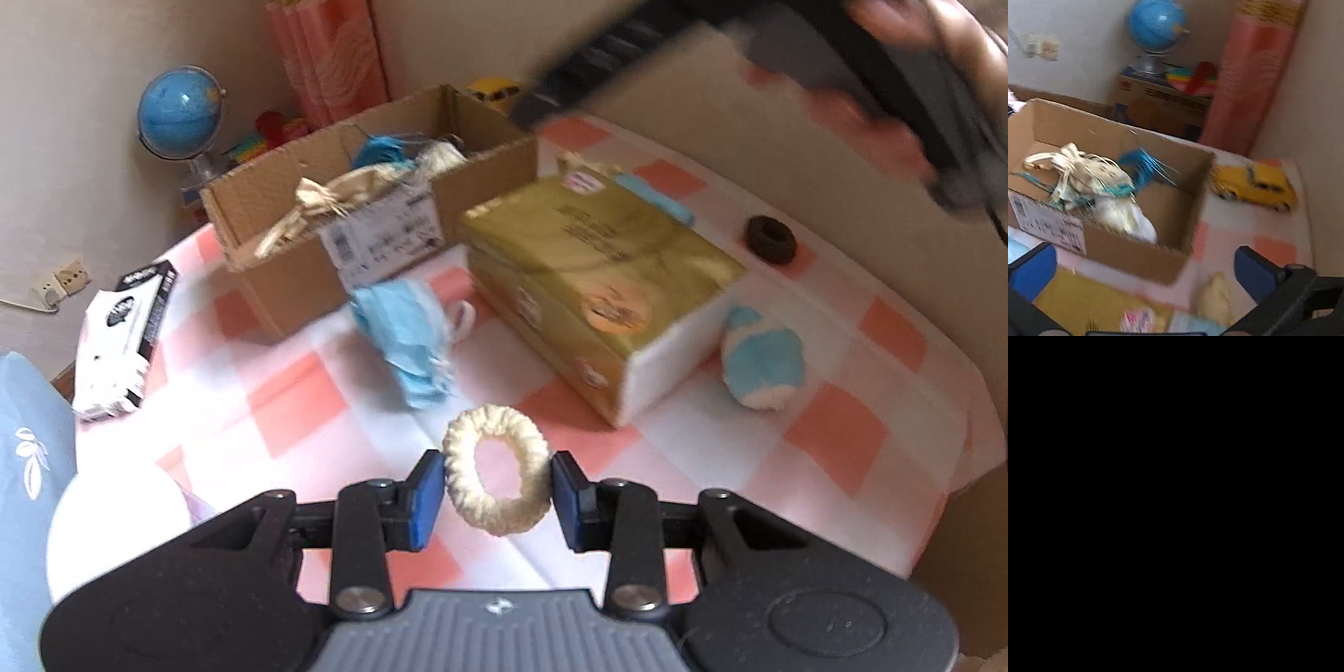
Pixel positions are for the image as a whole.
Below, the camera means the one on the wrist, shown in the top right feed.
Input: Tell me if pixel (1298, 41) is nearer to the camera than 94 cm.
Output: Yep.
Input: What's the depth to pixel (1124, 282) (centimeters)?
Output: 27.3 cm.
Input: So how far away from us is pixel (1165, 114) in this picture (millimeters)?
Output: 1052 mm.
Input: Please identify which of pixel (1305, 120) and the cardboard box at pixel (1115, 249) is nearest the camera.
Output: The cardboard box at pixel (1115, 249).
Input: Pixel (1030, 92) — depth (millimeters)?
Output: 1366 mm.
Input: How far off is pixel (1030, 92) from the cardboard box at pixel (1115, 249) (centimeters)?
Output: 135.5 cm.
